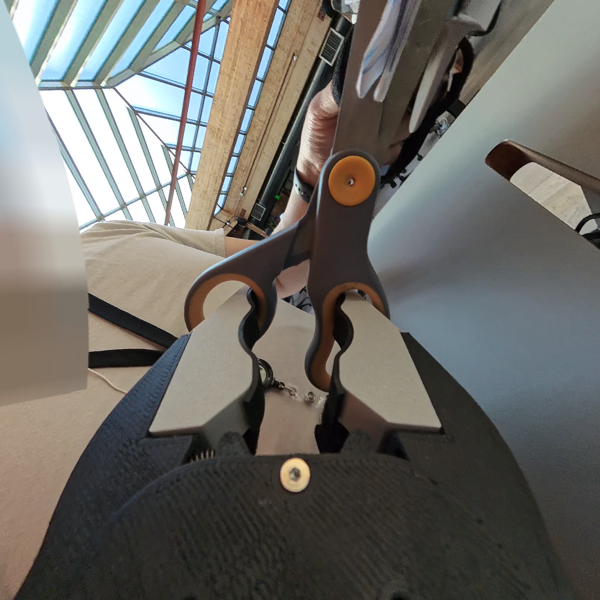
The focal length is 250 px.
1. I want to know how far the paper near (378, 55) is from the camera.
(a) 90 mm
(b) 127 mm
a
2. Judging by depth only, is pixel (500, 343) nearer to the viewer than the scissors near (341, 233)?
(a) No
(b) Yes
a
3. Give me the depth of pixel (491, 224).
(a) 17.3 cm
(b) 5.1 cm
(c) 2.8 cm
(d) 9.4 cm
a
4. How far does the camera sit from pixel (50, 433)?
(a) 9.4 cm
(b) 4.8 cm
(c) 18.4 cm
c
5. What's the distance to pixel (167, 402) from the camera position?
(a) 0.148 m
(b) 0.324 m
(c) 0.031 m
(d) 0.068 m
d
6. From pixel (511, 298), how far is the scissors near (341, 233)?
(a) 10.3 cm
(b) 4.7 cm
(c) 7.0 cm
a
